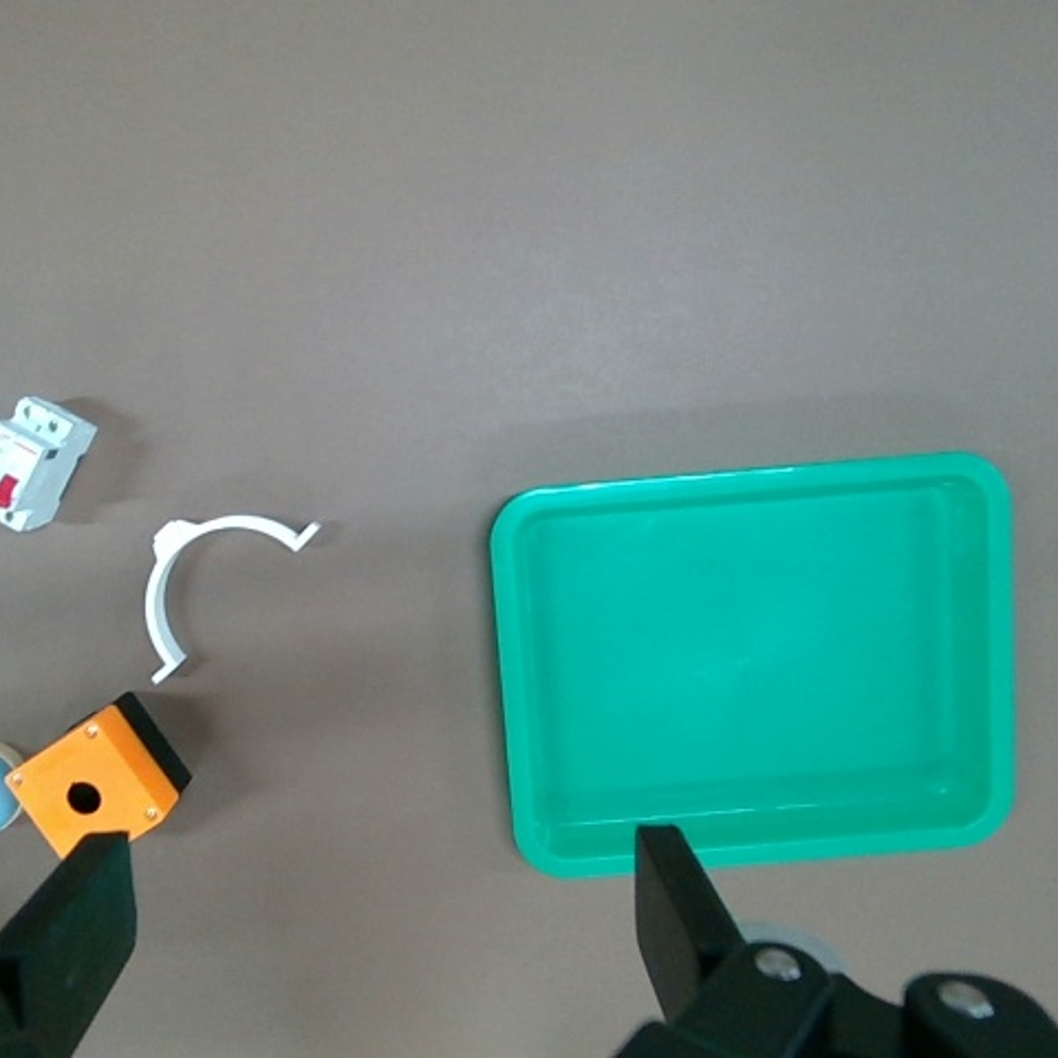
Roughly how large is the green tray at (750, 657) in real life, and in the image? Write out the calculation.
Real size ≈ 33.9 cm
Edge pixels: (501, 687), (1015, 645)
Size in the image = √((1015 - 501)² + (687 - 645)²) = 516 px
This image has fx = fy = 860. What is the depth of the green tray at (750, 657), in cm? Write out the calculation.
Depth = focal length · real size / size in the image = 860 · 33.9 / 516 = 56.5 cm
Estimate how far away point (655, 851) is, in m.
0.137
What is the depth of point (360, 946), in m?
0.612
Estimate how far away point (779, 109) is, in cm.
53.7
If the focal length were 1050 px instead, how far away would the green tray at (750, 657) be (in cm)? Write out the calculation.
Depth = focal length · real size / size in the image = 1050 · 33.9 / 516 = 69.0 cm
